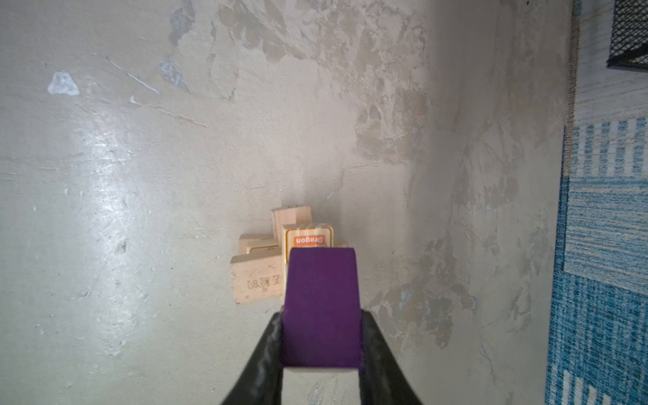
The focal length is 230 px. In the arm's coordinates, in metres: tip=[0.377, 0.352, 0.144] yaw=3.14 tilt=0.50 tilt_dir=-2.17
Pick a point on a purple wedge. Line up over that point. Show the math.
Purple wedge: pixel (321, 280)
Going straight down, the gripper lands at: (317, 329)
Offset right in the image ≈ 0.001 m
Offset up in the image ≈ 0.019 m
Image right, in the arm's axes = (cos(yaw), sin(yaw)) = (cos(3.14), sin(3.14)) = (-1.000, 0.002)
Image up, in the arm's axes = (-sin(yaw), cos(yaw)) = (-0.002, -1.000)
Move = offset right × image right + offset up × image up = 0.001 × (-1.000, 0.002) + 0.019 × (-0.002, -1.000) = (-0.001, -0.019) m
Target = tip + move = (0.377, 0.352) + (-0.001, -0.019) = (0.376, 0.333) m
Length of the move = √((-0.001)² + (-0.019)²) = 0.019 m
Lined up already (within 0.02 m)? 0.019 < 0.02, so yes
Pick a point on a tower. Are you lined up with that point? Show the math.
Tower: pixel (257, 280)
Going straight down, the gripper lands at: (317, 329)
Offset right in the image ≈ -0.022 m
Offset up in the image ≈ 0.002 m
Image right, in the arm's axes = (cos(yaw), sin(yaw)) = (cos(3.14), sin(3.14)) = (-1.000, 0.002)
Image up, in the arm's axes = (-sin(yaw), cos(yaw)) = (-0.002, -1.000)
Move = offset right × image right + offset up × image up = -0.022 × (-1.000, 0.002) + 0.002 × (-0.002, -1.000) = (0.022, -0.002) m
Target = tip + move = (0.377, 0.352) + (0.022, -0.002) = (0.399, 0.350) m
Length of the move = √(0.022² + (-0.002)²) = 0.022 m
Lined up (within 0.02 m)? 0.022 ≥ 0.02, so no
